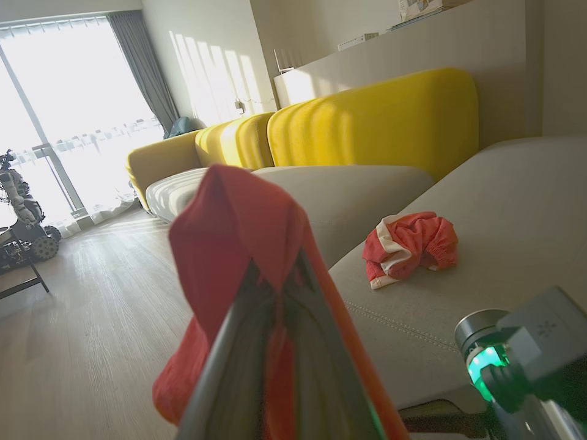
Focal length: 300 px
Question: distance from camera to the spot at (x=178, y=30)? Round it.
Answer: Around 116 inches

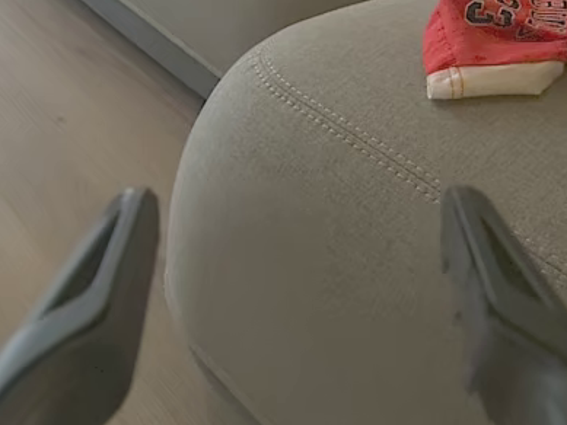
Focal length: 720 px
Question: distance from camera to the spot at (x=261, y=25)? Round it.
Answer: Around 31 inches

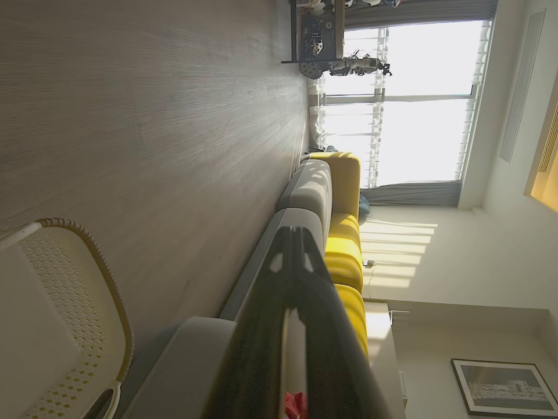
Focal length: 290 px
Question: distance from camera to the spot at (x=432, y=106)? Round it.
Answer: Around 140 inches

